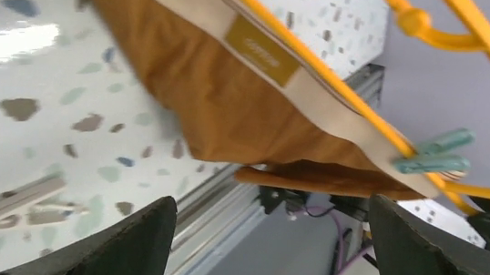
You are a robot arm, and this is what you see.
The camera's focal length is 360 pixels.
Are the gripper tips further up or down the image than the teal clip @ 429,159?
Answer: Down.
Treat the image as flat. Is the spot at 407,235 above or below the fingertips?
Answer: Below.
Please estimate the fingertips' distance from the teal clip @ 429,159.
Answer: 123 millimeters.
